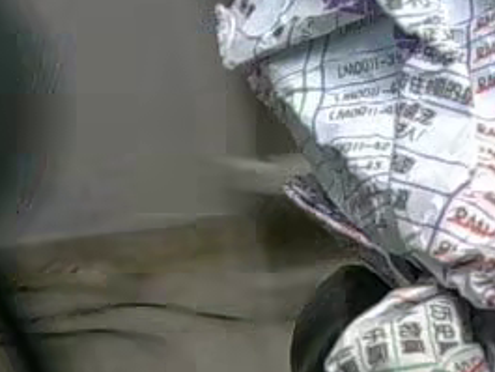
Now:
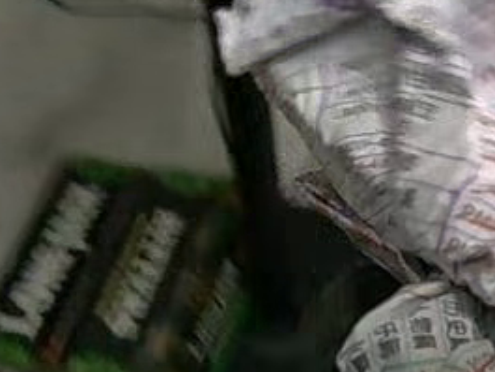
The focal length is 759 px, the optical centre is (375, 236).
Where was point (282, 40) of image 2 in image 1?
on the gripper
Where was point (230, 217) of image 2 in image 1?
out of view
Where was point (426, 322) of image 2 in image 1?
moved
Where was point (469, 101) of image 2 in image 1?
moved
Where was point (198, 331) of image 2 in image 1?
out of view
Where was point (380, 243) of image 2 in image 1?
on the gripper
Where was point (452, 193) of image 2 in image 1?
moved
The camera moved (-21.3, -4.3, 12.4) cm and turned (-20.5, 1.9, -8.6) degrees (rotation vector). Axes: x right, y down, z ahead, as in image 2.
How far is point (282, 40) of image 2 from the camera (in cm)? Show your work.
Same point in image 1: it moves with the camera, so can't triangulate
Depth ≈ 7.1 cm
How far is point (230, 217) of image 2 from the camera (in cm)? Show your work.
Same point in image 1: out of view, so can't triangulate
Depth ≈ 72.6 cm
